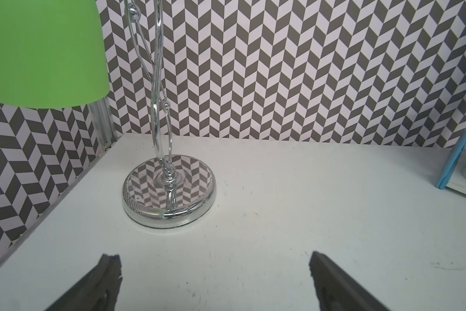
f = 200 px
If the gripper moves 10 inches in the direction it points, is it still short of the chrome stand at column 169, row 187, or not? Yes or no?
No

If I wanted my jaws lined up with the chrome stand at column 169, row 187, how far would I slide sideways? Answer in inches.
Left: 2.2 inches

